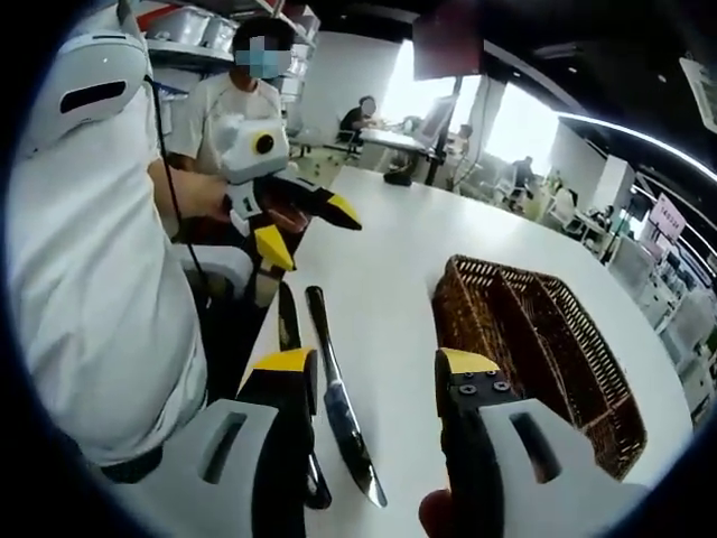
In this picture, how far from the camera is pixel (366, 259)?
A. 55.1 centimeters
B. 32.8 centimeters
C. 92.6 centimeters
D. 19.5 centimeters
B
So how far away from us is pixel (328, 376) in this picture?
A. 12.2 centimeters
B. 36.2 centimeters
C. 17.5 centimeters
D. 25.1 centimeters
C
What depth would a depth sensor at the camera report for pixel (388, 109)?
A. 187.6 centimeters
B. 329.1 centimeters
B
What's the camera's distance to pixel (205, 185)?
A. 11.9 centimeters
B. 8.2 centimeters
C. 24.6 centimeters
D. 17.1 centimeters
C
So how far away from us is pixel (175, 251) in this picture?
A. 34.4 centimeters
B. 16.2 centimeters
A
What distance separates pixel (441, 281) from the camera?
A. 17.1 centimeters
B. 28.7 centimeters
B
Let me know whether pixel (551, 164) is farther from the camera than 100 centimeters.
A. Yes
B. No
A
